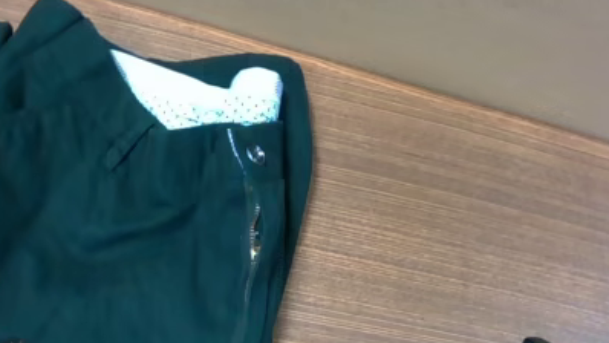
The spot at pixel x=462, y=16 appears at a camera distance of 0.383 m.
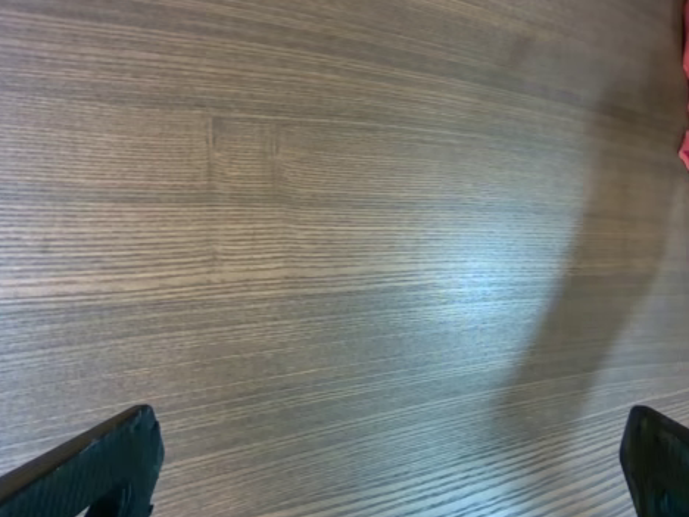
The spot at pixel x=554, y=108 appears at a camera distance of 0.394 m.
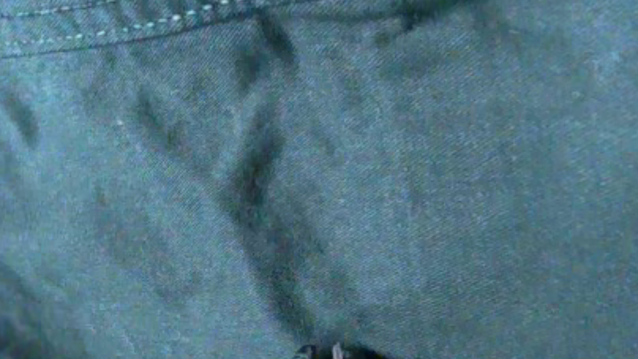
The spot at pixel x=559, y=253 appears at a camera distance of 0.080 m.
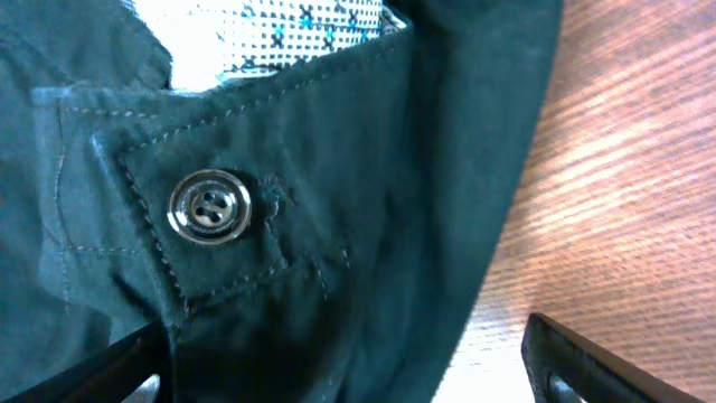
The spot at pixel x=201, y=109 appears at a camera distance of 0.078 m.
